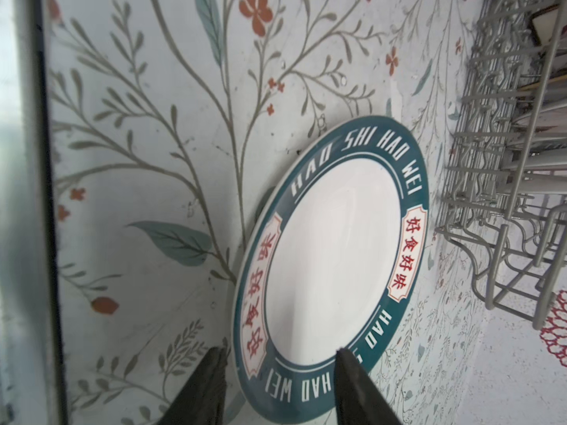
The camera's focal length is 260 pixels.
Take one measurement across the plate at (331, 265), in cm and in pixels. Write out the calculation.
True size ≈ 16.6 cm
Opposite edges: (279, 423), (379, 116)
Apparent size = sqrt((379 - 279)^2 + (423 - 116)^2) = 323 px
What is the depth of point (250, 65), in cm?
11.0
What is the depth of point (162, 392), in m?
0.117
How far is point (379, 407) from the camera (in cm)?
6.6
